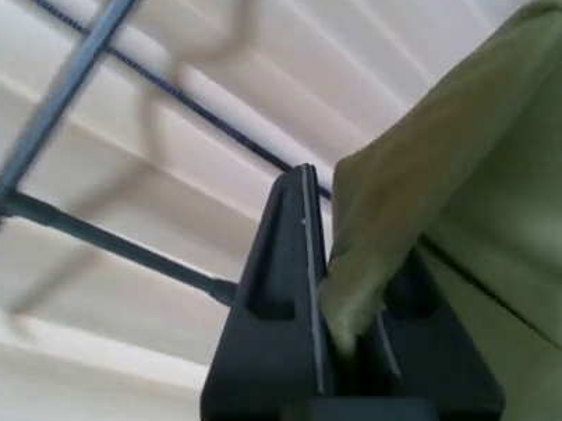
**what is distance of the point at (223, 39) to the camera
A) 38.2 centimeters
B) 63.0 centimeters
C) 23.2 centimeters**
B) 63.0 centimeters

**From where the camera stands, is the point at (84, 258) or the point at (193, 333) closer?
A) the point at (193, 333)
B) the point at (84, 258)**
B) the point at (84, 258)

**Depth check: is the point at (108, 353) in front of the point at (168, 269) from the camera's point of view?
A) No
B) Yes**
A) No

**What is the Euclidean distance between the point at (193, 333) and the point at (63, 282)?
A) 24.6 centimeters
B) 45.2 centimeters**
A) 24.6 centimeters

